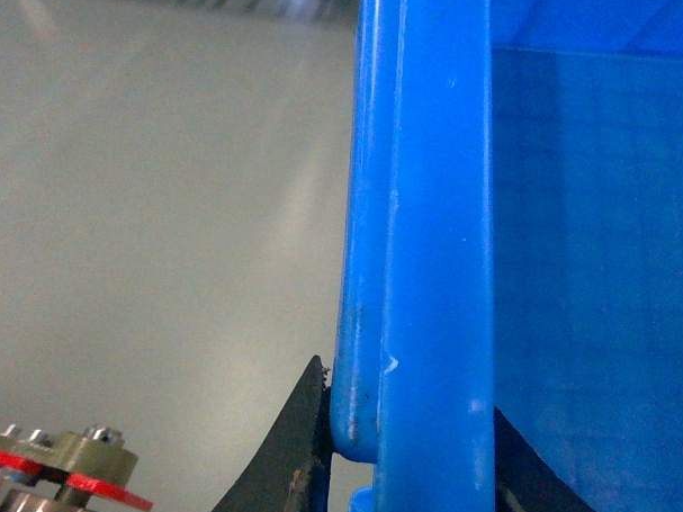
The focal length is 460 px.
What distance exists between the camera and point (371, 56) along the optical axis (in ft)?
0.252

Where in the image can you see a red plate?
[75, 478]

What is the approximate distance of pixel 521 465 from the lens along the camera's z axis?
0.212 feet

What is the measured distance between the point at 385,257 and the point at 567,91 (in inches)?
9.40

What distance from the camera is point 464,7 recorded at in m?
0.075

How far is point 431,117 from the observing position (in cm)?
7.0

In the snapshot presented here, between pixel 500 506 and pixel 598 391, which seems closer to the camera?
pixel 500 506

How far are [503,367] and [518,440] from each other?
0.164 meters

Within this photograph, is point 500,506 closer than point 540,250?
Yes

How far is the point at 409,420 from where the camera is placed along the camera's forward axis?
62mm

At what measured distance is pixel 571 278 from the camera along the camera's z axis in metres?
0.230

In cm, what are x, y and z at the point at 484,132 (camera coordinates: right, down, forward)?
(2.2, -1.9, 6.9)

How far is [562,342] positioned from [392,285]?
0.192m

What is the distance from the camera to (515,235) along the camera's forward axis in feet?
0.780

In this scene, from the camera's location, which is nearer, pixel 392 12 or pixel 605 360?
pixel 392 12

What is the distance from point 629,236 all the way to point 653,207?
0.022 m

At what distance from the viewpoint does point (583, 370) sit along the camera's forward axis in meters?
0.219

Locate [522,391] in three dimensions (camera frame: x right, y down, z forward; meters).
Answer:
(0.089, 0.066, 0.219)
